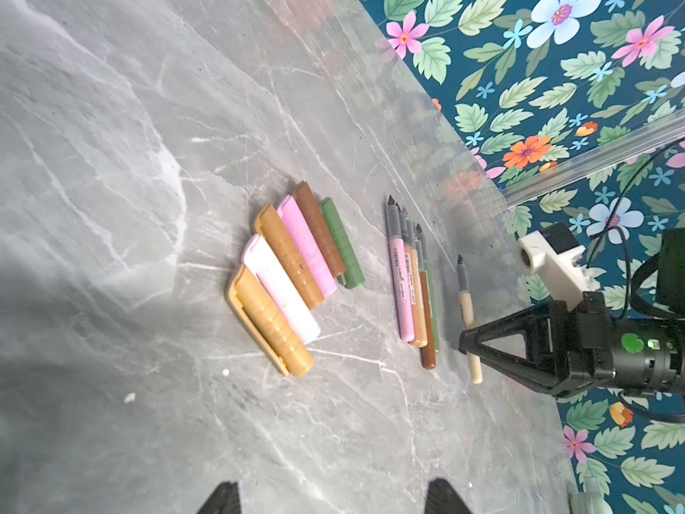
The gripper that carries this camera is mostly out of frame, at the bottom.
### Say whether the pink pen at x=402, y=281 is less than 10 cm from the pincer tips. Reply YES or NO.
NO

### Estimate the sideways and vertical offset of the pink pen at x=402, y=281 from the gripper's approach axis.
5.7 cm to the right; 3.7 cm down

